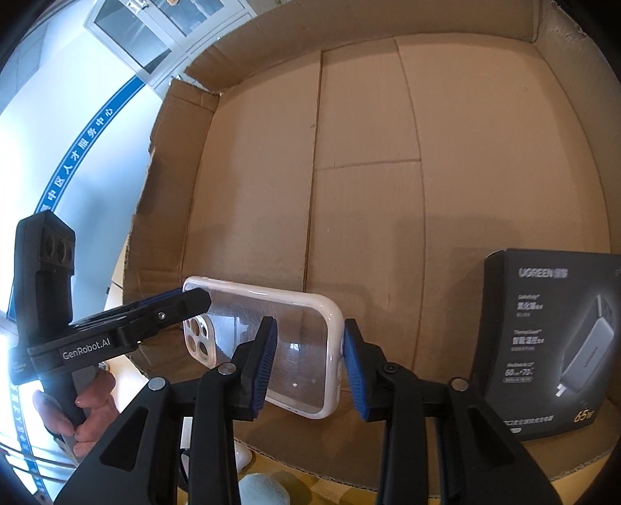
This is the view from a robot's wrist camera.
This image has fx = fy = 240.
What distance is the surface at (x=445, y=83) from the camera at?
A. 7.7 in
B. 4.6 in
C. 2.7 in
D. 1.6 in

B

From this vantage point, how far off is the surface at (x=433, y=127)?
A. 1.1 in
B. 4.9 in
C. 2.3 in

B

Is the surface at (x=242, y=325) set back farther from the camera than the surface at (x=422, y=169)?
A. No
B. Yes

B

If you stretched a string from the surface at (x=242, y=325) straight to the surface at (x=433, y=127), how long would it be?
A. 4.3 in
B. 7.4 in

B

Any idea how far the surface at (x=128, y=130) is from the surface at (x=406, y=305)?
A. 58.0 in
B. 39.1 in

A

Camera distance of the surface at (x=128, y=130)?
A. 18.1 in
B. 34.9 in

B

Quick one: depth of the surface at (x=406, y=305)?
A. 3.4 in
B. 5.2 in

B

